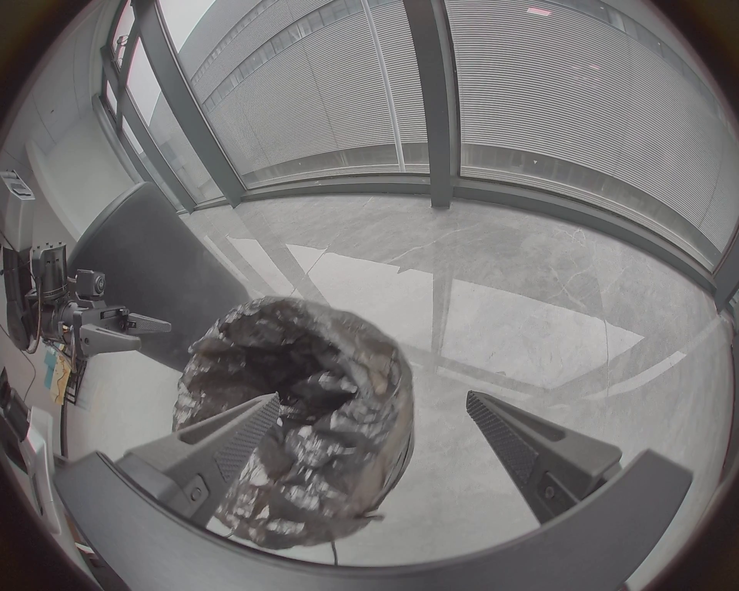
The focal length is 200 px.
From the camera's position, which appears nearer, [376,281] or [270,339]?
[270,339]

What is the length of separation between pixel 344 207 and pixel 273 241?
0.326m

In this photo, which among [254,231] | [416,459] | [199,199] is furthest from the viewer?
[199,199]

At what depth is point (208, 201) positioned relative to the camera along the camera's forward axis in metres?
1.647

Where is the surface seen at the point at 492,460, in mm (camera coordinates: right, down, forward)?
(200, 267, 236)

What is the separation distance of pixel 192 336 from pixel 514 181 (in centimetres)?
101.0

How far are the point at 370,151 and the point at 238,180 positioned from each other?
1122 millimetres

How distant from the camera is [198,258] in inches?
13.99

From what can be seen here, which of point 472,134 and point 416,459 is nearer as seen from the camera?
point 416,459

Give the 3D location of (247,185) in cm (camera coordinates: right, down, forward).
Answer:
(-90.1, -81.7, 122.2)

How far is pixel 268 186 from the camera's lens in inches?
44.67

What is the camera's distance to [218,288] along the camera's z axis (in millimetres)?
404

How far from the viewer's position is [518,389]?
0.286 m

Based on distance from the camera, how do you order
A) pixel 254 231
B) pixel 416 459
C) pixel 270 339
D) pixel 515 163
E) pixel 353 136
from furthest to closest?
pixel 254 231, pixel 353 136, pixel 515 163, pixel 416 459, pixel 270 339

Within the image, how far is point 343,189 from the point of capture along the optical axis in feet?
2.761

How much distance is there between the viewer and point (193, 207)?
5.953 feet

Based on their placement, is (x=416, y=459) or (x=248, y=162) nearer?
(x=416, y=459)

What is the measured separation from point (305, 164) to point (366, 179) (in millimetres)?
382

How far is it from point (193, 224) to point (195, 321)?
197.7 cm

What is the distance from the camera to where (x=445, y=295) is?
0.431m

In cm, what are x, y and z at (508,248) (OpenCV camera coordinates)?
(36.5, -12.4, 45.5)

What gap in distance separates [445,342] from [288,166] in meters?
1.169

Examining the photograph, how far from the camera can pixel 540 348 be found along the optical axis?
31.0 centimetres
